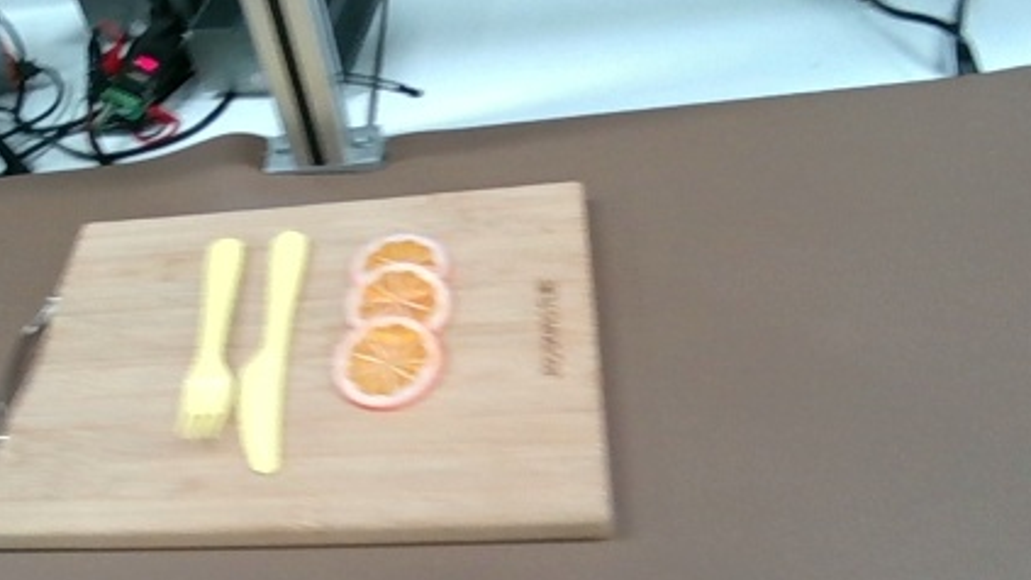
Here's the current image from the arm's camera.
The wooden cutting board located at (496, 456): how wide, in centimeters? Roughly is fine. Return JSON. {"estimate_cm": 33}
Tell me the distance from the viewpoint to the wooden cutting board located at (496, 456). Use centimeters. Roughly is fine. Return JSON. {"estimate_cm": 46}
